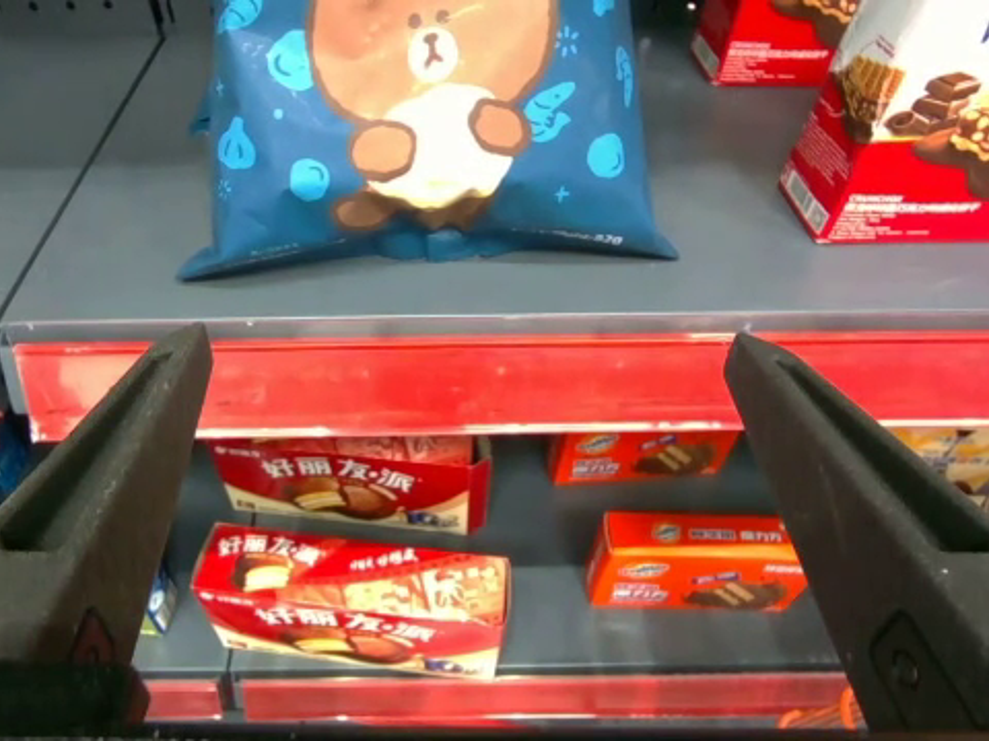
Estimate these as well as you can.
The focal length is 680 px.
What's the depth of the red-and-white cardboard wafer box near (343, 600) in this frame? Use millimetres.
Around 500 millimetres.

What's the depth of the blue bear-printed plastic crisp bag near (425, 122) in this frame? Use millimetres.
Around 234 millimetres.

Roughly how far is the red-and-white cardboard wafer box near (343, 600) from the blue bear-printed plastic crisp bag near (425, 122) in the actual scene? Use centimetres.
Around 37.5 centimetres.

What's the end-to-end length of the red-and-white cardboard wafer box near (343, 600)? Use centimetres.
Around 23.7 centimetres.

